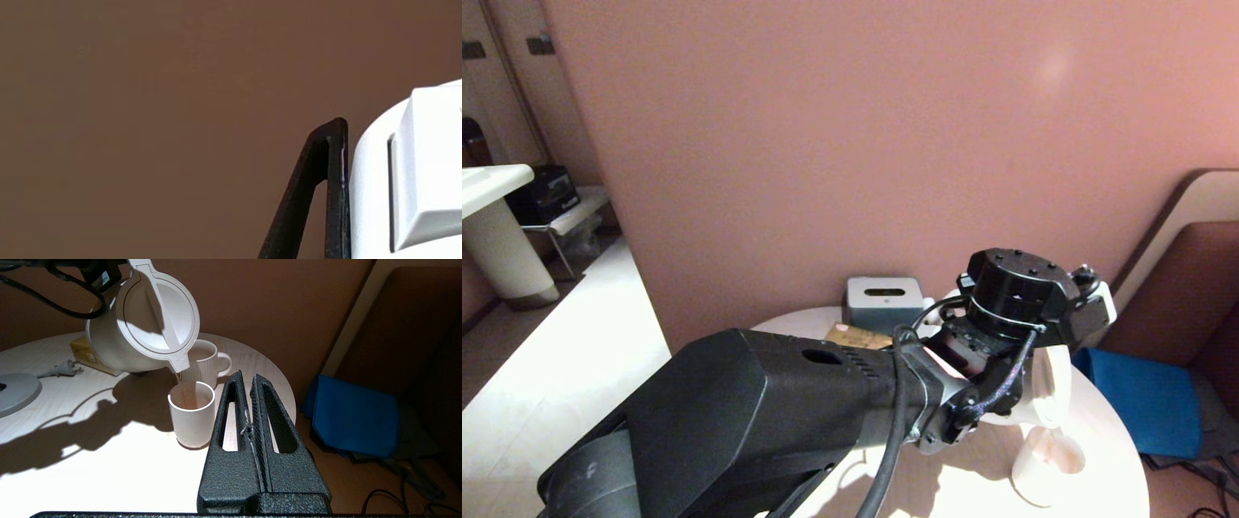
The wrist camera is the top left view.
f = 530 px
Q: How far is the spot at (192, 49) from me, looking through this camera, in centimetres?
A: 42.9
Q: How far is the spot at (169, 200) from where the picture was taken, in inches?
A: 17.9
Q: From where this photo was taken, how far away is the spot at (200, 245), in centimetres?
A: 47.0
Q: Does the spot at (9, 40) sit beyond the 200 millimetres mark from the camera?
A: Yes.
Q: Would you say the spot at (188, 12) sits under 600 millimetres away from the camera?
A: Yes.
